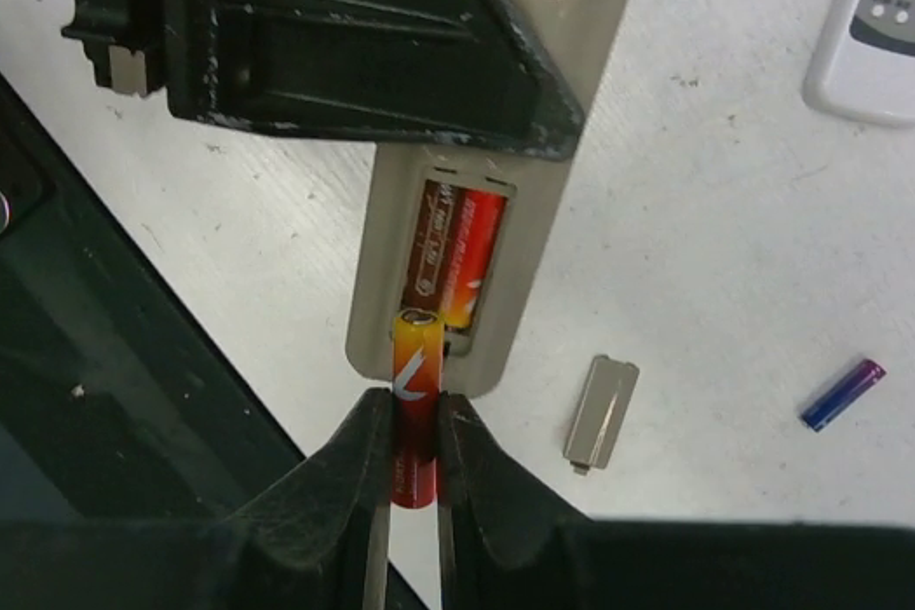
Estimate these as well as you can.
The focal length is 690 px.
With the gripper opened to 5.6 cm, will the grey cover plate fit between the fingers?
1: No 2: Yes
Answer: 2
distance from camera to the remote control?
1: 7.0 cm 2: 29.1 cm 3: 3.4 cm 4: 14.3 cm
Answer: 4
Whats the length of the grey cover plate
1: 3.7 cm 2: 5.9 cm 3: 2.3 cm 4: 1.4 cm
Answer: 2
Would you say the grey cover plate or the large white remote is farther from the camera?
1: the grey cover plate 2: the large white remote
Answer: 1
